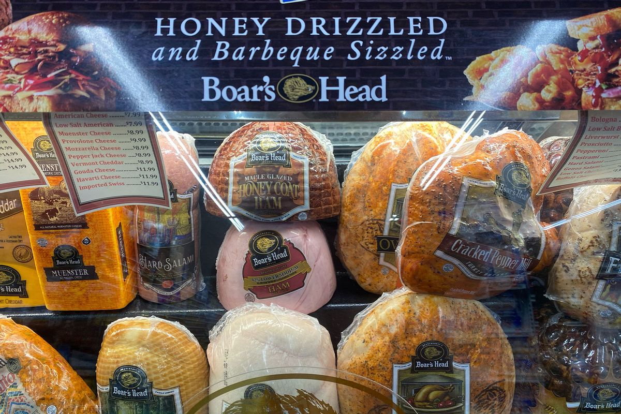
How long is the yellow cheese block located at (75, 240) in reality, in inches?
Around 10 in.
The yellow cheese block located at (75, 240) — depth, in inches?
Around 36 in.
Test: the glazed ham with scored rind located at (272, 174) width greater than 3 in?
Yep.
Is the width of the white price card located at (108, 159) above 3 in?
Yep.
